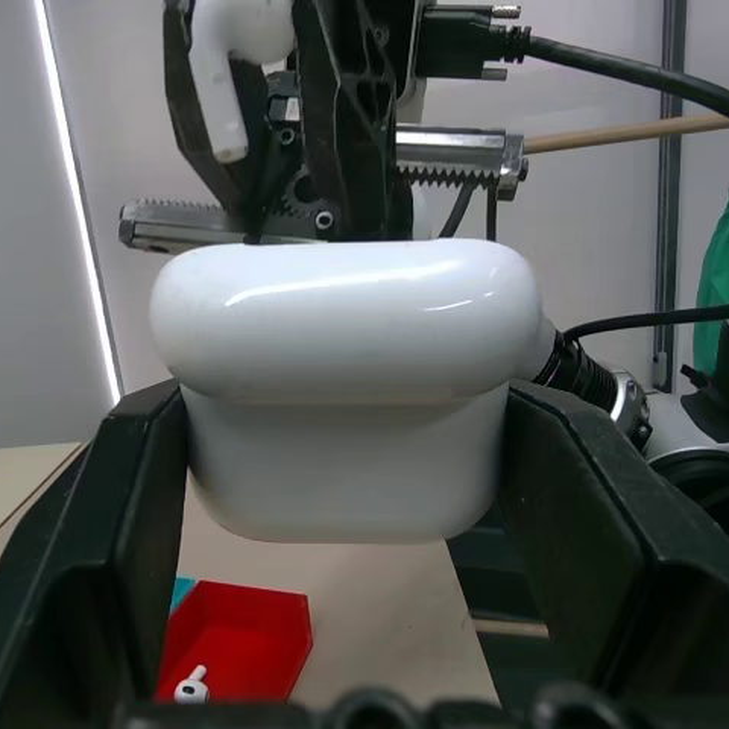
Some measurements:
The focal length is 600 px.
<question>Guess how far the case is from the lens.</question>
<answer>Around 7.9 cm.</answer>
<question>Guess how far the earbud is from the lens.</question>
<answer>Around 11.8 cm.</answer>
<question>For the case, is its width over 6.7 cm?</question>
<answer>No.</answer>
